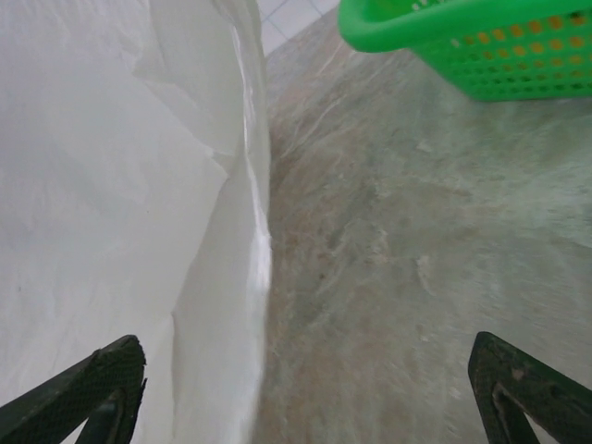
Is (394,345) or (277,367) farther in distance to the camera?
(277,367)

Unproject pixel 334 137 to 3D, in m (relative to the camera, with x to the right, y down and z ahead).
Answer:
(0.032, -0.079, 0.335)

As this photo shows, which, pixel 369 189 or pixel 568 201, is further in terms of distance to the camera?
pixel 369 189

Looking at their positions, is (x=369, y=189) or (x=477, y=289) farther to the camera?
(x=369, y=189)

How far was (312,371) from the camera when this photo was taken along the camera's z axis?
0.229 m

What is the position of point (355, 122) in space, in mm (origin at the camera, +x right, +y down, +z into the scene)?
(50, -89, 323)

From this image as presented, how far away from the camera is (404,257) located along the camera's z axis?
21.9 centimetres

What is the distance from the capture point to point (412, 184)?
242 mm

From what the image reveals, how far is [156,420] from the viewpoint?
31.8 cm

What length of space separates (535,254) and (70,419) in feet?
0.605

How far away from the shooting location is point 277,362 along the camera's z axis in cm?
25.4

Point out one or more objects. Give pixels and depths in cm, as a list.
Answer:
- table (304, 370): 23.4 cm

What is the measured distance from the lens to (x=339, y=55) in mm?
406

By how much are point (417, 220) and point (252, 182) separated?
0.226 m

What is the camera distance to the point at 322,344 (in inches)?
9.18

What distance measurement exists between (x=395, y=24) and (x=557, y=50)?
71 millimetres

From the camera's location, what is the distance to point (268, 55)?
589mm

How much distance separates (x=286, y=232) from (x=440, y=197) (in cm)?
14.1
